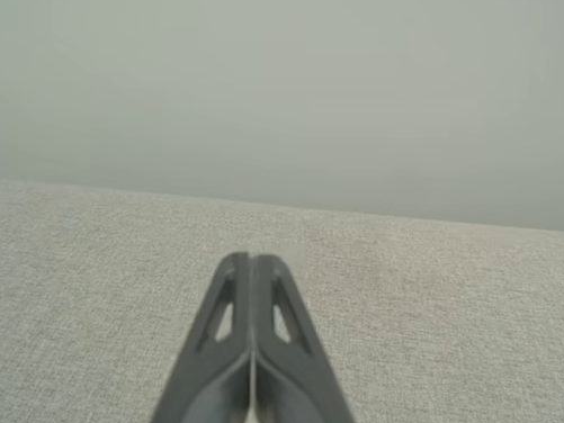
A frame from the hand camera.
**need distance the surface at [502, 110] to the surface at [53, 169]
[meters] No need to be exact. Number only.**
0.51

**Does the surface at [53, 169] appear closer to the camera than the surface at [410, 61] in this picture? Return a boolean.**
false

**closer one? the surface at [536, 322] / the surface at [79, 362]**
surface at [79, 362]

